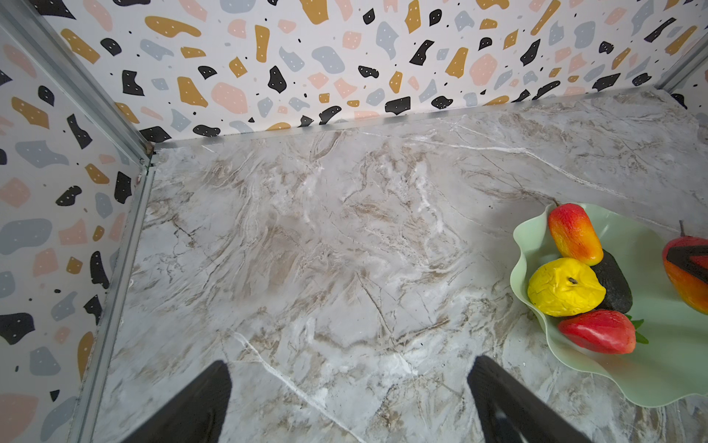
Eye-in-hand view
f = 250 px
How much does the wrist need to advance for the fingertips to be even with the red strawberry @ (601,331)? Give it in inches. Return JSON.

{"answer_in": 5.5}

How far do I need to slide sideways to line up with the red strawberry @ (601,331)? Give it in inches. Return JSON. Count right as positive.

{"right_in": 11.4}

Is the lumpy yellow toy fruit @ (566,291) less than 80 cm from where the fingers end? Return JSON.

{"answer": true}

